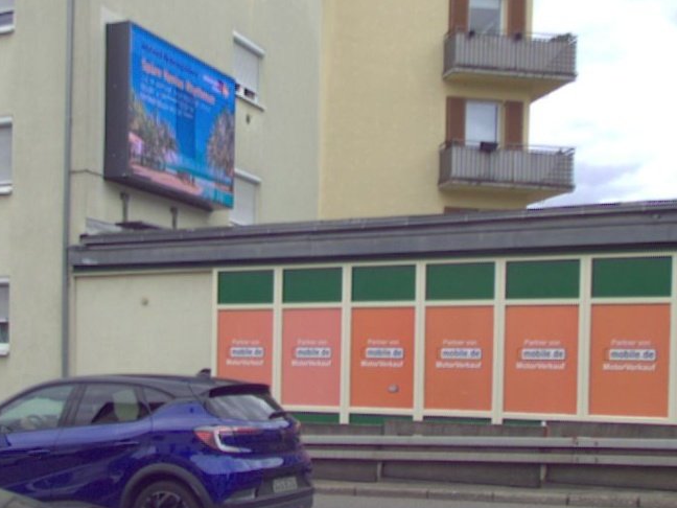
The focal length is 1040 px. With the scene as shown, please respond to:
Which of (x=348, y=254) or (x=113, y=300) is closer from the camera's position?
(x=348, y=254)

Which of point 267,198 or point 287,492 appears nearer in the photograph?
point 287,492

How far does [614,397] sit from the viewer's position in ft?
47.9

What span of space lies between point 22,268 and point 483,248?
8410mm

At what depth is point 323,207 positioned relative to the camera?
1106 inches

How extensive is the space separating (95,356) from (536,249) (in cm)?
765

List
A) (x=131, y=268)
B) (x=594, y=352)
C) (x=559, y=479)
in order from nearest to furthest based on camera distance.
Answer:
(x=559, y=479) < (x=594, y=352) < (x=131, y=268)

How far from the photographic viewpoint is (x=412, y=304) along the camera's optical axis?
51.7 feet

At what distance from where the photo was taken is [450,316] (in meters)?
15.5

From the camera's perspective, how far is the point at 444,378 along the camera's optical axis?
15.5 meters

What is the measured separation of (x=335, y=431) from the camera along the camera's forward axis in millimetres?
7995

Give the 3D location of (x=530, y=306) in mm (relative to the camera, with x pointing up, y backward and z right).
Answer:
(-753, -15162, 2669)

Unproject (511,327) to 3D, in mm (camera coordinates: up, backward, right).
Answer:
(-1039, -15196, 2413)

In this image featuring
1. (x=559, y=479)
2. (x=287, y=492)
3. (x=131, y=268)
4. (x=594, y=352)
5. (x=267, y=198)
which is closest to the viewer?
(x=287, y=492)

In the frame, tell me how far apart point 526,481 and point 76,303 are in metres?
8.80

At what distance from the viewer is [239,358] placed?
16721 millimetres

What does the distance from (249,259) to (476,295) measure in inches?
143

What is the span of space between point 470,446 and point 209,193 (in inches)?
388

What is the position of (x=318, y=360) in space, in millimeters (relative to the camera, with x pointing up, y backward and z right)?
(-1606, -16223, -336)

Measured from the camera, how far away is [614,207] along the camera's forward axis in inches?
587

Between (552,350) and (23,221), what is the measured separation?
9.64 metres

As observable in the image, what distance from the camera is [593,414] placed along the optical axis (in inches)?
577

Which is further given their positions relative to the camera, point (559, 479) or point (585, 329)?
point (585, 329)
